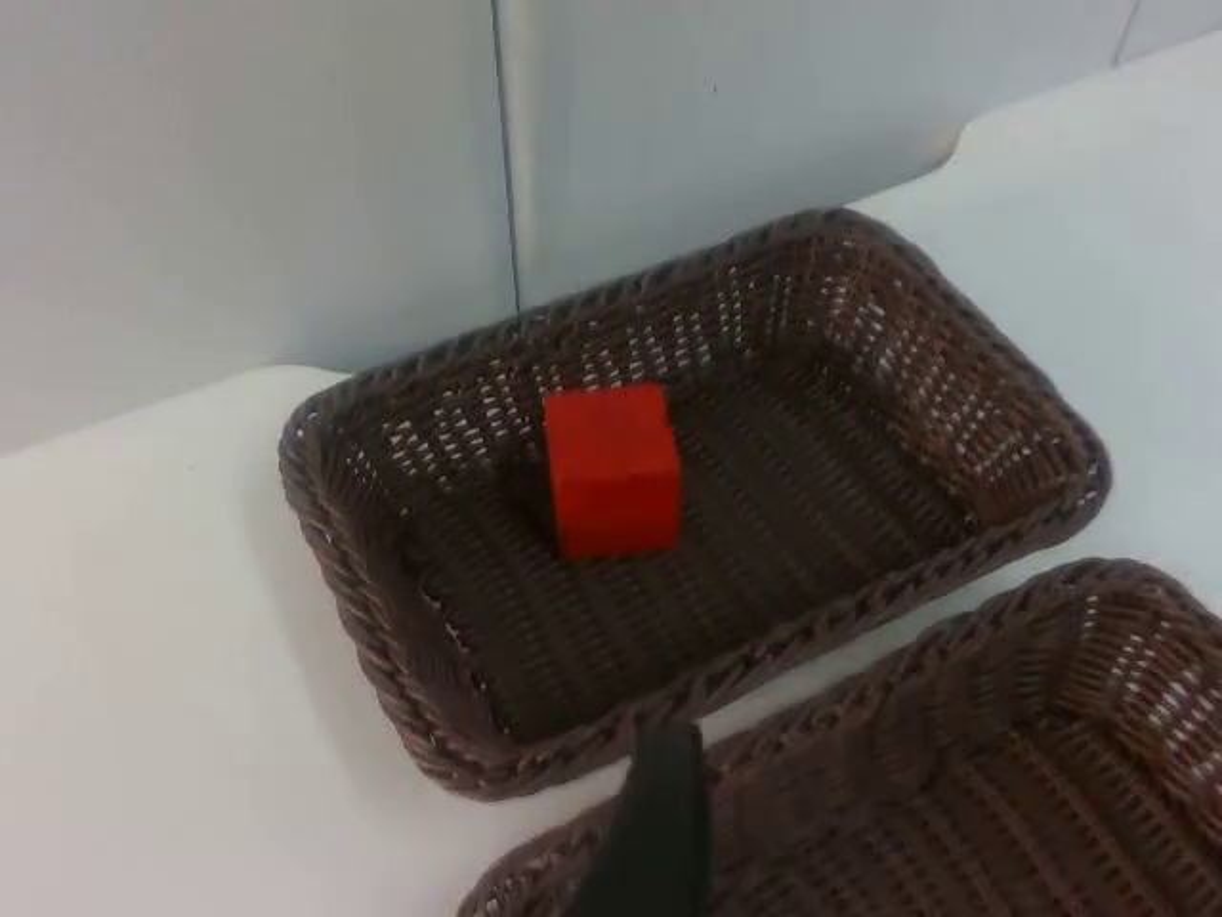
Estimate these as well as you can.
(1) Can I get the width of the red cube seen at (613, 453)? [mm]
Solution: The physical width of the red cube seen at (613, 453) comes out to 49mm.
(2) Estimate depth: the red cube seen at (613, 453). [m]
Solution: The depth of the red cube seen at (613, 453) is 0.455m.
